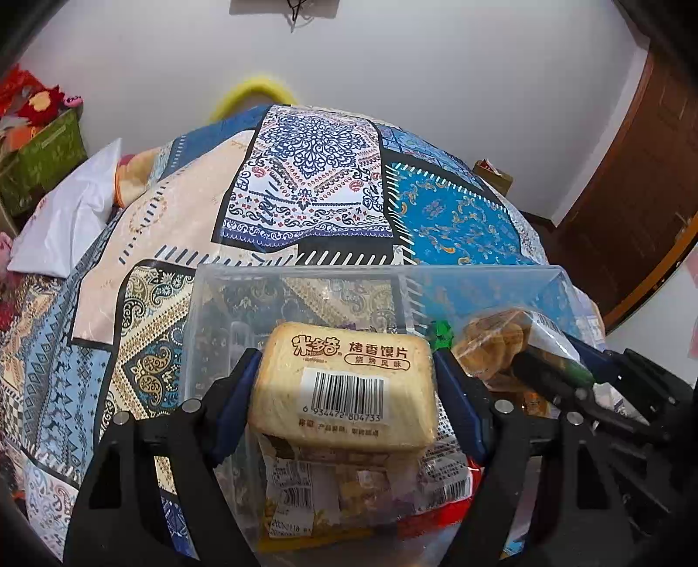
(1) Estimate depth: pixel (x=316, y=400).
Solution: approx. 91 millimeters
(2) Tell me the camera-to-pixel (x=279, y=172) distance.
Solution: approx. 261 millimeters
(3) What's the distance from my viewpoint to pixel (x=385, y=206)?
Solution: approx. 281 millimeters
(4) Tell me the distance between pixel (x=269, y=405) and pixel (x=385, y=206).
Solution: approx. 242 millimeters
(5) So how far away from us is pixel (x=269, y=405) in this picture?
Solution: approx. 86 millimeters
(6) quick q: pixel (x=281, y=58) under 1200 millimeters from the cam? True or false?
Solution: true
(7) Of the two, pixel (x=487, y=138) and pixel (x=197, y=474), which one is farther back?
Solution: pixel (x=487, y=138)
